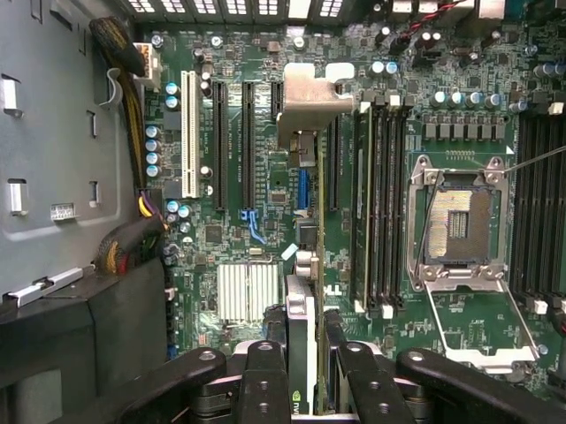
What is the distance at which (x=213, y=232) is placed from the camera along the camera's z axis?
0.254 m

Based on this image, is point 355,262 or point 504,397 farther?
point 355,262

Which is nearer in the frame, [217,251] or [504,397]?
[504,397]

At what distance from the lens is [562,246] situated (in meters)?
0.264

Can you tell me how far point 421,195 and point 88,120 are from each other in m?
0.223

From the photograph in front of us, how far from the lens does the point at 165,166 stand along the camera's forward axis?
0.819 ft

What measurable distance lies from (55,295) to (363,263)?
17.7 cm

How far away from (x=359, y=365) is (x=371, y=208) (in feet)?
0.561

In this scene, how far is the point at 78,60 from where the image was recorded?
0.176m

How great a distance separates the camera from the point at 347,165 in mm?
255

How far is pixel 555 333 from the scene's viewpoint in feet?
0.895

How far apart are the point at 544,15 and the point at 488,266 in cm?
18.0

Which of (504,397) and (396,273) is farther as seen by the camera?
(396,273)

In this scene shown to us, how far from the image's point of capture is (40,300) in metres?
0.138

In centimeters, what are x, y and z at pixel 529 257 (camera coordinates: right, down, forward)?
(18.7, 3.1, 26.1)

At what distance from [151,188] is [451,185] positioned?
21.9cm

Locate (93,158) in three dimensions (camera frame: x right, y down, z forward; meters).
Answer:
(-0.105, -0.032, 0.193)

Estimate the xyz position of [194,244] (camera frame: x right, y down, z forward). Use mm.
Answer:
(-64, 20, 255)

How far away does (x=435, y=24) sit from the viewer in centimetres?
24.5

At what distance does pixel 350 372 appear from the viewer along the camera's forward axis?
92mm

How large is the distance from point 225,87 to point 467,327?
0.257 m
